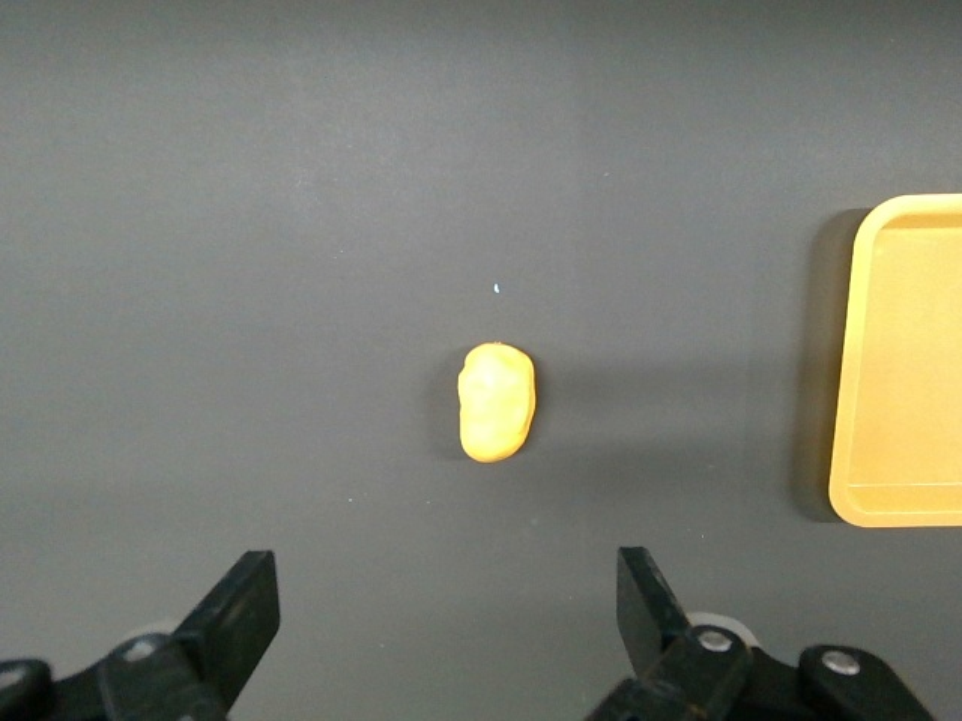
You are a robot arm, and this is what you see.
- Would the potato at (495, 401) go between two walls 100 millimeters apart?
- yes
- Report the depth value at the potato at (495, 401). A rough figure will do. Answer in a sentence.
- From the viewpoint of this photo, the potato at (495, 401) is 422 millimeters away.
- The potato at (495, 401) length? A rough figure will do. Answer in a sentence.
- The longest measurement of the potato at (495, 401) is around 89 millimeters.
